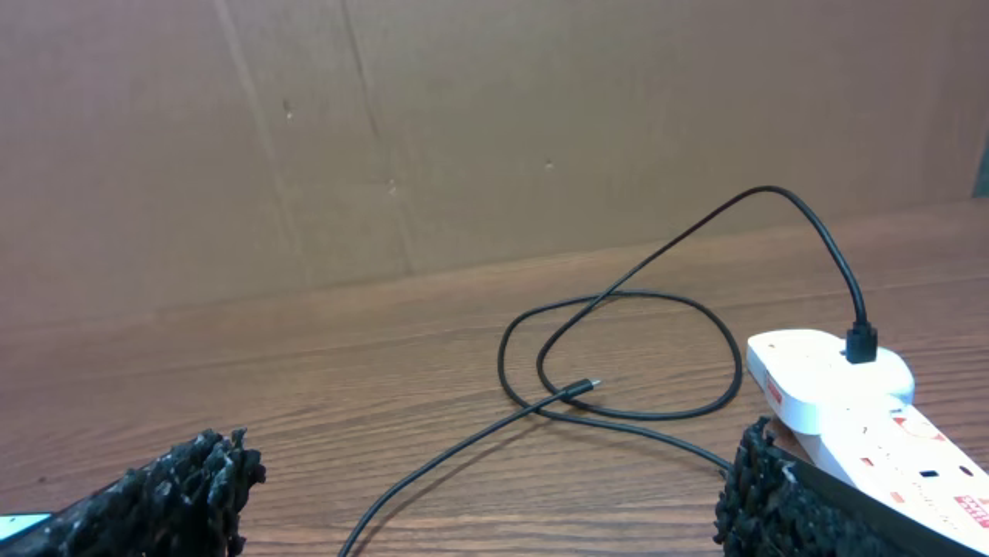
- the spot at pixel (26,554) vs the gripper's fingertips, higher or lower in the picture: lower
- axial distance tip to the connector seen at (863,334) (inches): 6.3
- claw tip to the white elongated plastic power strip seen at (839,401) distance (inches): 9.9
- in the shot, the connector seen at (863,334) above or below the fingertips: above
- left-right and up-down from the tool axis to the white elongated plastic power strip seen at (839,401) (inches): right: 7.3 / down: 3.9
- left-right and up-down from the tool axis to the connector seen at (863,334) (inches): right: 7.9 / down: 2.7
